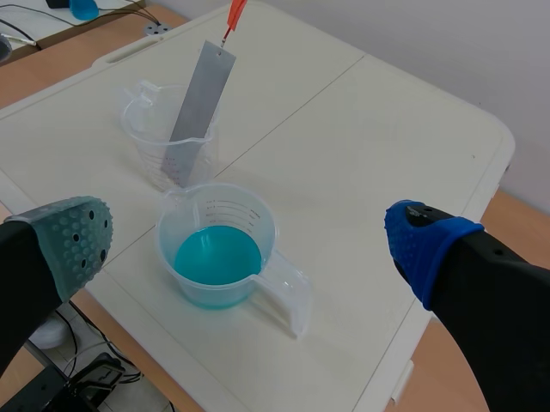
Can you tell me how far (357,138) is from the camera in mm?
453

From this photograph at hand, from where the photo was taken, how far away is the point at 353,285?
0.337 m

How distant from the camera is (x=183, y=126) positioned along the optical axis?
0.354m

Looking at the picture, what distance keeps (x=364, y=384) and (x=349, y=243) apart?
5.39 inches

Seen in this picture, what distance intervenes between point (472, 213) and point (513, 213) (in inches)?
14.94

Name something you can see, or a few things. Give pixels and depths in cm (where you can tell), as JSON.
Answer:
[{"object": "blue solution beaker", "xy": [220, 249]}, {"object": "plate", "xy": [200, 95], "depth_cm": 33.7}]

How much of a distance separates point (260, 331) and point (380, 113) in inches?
13.67

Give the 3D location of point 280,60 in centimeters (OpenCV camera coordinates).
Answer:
(0.1, -22.9, 53.4)

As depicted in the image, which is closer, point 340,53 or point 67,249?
point 67,249

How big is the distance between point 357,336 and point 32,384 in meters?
0.421

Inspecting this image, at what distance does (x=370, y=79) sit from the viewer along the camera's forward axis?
20.80 inches

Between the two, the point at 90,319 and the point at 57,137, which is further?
the point at 57,137

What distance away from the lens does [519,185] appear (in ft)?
2.275

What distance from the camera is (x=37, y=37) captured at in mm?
842

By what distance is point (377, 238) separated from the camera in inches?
14.57

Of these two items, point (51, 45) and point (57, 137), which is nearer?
point (57, 137)

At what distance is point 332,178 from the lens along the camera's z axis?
411 millimetres

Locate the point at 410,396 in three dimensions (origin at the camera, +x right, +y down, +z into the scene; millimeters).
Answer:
(184, 271, 469)
